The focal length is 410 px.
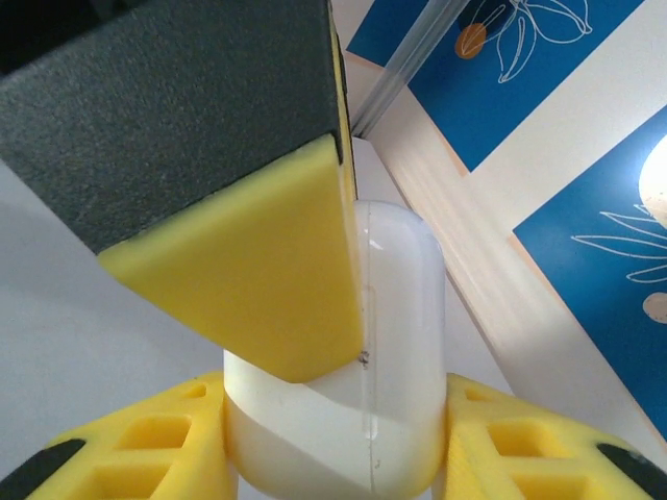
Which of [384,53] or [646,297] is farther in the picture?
[384,53]

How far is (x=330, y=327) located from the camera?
0.207 ft

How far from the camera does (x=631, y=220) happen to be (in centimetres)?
50.1

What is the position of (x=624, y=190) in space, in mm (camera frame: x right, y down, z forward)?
(368, -75, 508)

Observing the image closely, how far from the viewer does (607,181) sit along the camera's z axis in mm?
524

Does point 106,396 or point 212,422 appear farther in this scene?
point 106,396

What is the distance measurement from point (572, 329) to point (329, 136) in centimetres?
60.2

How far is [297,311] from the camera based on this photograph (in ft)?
0.194

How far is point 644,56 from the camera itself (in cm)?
50.1

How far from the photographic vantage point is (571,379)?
21.32 inches

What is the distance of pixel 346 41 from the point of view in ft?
2.382

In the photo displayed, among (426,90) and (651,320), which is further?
(426,90)

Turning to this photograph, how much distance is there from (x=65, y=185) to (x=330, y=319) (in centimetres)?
4.0

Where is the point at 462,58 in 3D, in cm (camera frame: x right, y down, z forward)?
(22.9, -33.5, 71.1)

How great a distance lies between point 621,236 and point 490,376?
0.249 m

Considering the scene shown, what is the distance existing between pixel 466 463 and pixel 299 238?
0.133 ft

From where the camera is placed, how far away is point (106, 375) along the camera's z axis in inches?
12.58
